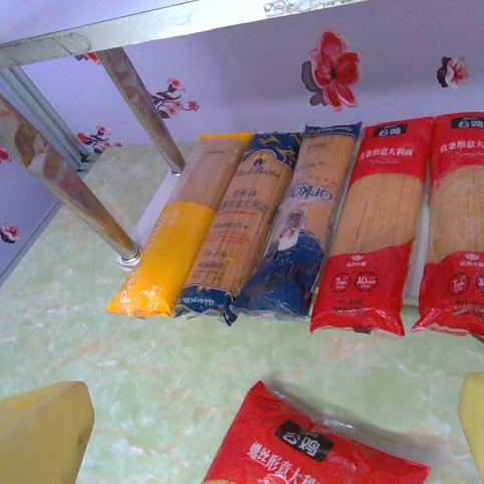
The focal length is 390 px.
Counting only the direction the gripper points, the yellow pack near (168,246) is ahead of the jaw tips by 343 millimeters.
Pointing the fingers straight at the red bag near (310,449) calls for a shift of 33 millimeters right and 222 millimeters down.
The approach-axis offset between the TCP and the red bag near (310,449) is 155 millimeters.
The lateral shift required before the jaws line up with the yellow pack near (168,246) is 117 millimeters left.
